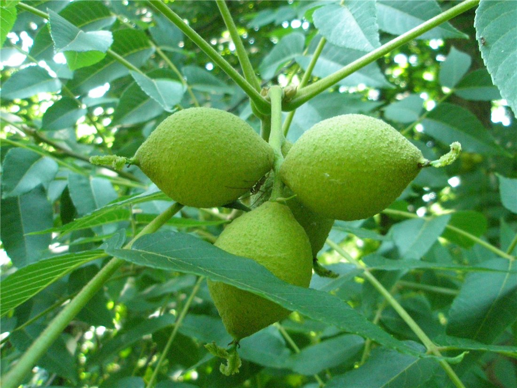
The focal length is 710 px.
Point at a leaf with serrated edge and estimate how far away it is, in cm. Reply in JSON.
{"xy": [249, 279], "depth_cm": 20.8}
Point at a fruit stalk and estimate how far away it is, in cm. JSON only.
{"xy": [276, 138], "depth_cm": 26.8}
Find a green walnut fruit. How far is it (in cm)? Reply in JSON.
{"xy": [350, 167], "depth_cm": 22.9}
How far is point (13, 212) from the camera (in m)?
0.32
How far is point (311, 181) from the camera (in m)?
0.23
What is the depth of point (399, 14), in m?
0.33
